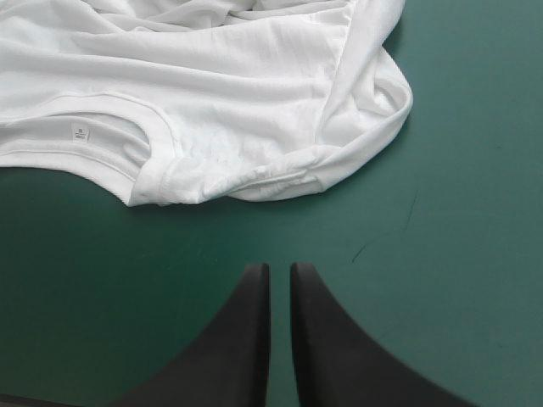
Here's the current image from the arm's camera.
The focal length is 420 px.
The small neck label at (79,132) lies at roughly 34 centimeters from the camera.
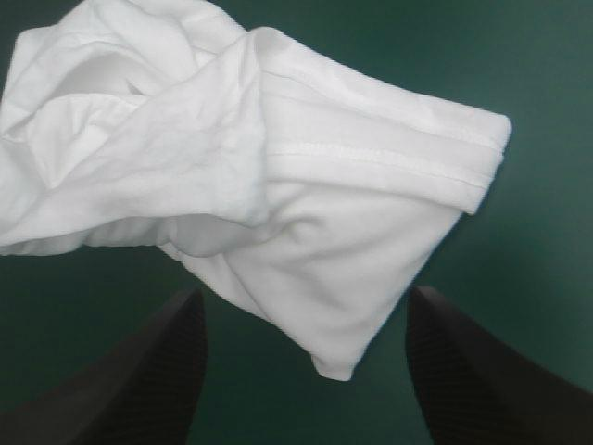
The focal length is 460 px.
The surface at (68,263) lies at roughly 31 centimeters from the camera.
